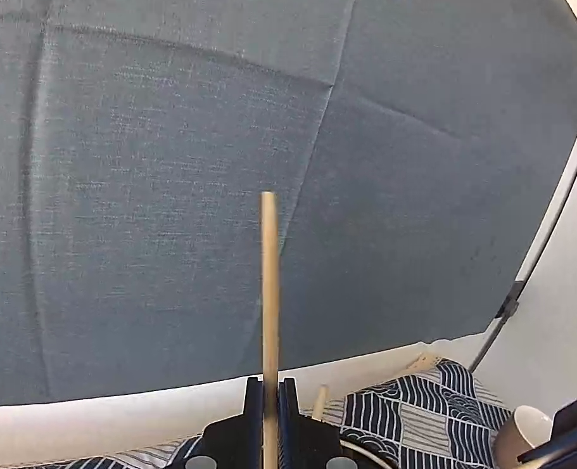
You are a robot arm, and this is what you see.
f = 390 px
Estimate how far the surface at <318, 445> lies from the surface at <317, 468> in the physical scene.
0.008 meters
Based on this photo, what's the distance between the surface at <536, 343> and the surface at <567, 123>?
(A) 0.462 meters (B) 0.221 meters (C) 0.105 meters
A
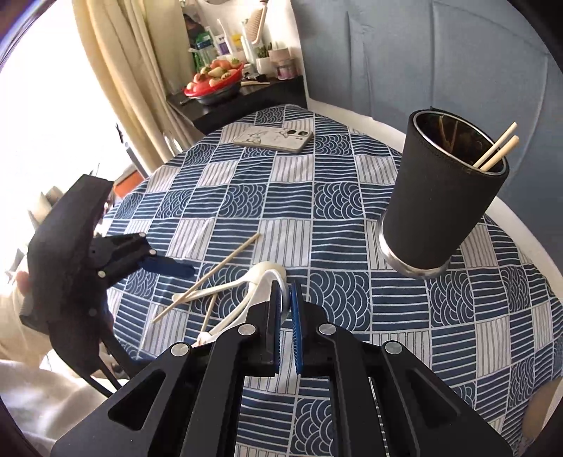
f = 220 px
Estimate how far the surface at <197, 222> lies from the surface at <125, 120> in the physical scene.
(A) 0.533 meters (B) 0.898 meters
B
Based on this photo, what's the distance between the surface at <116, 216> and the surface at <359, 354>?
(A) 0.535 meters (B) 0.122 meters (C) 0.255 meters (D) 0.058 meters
A
